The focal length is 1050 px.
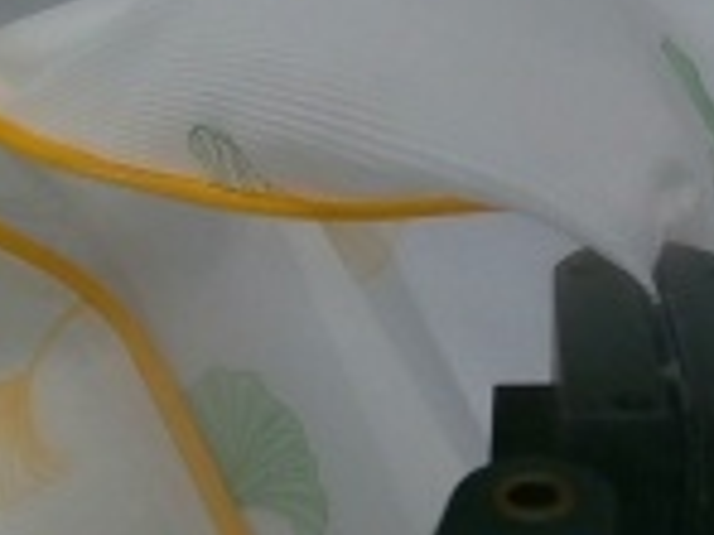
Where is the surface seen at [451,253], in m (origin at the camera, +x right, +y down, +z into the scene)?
(0.026, -0.004, 0.280)

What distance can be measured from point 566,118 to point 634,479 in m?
0.085

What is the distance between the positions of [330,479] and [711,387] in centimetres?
18.3

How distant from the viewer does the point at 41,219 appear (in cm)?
26.9

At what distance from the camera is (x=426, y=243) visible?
0.282 meters

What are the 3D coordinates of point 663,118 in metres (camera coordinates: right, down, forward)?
(0.047, -0.023, 0.156)

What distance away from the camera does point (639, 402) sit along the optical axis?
0.268 ft

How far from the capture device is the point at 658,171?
147 mm

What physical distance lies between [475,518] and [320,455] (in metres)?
0.192

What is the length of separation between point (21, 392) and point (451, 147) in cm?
17.7

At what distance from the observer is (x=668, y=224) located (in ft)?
0.449

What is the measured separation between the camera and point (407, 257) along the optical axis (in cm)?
28.2

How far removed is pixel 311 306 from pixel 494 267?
49mm

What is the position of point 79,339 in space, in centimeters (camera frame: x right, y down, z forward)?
(-7.0, 1.9, 29.1)

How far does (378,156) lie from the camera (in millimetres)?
154

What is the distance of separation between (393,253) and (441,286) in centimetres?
1.7

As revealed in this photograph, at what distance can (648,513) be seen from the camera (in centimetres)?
7.8

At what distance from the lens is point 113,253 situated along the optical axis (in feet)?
0.925
